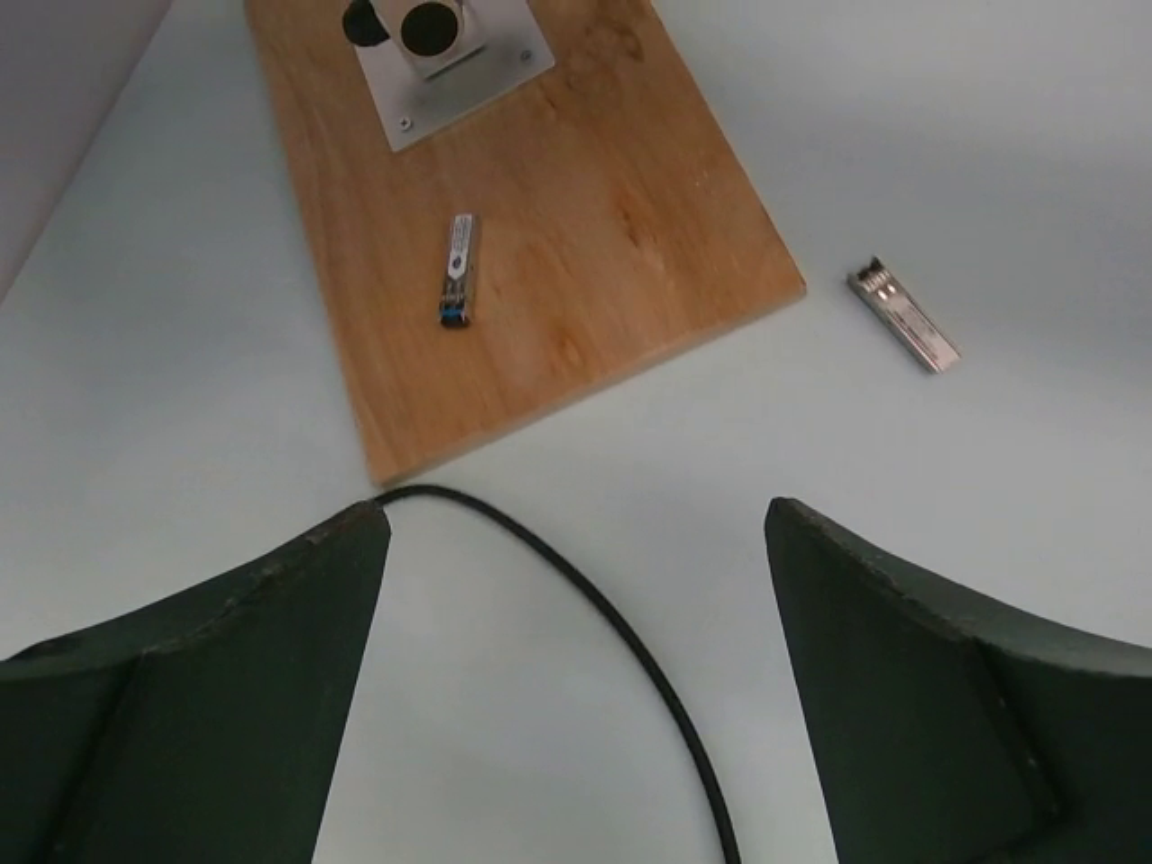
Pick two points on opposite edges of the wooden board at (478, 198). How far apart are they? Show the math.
True size ≈ 22.4 cm
Opposite edges: (310, 244), (723, 132)
Apparent size = √((723 − 310)² + (244 − 132)²) = 428 px
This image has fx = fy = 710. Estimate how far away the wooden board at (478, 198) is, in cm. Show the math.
Distance from the camera = focal length × true size / apparent size = 710 × 22.4 / 428 = 37.2 cm
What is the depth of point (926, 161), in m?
0.316
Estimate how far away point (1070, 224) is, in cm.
29.5
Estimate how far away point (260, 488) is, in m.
0.362
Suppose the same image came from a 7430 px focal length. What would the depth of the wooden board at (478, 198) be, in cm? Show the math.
Distance from the camera = focal length × true size / apparent size = 7430 × 22.4 / 428 = 388.9 cm
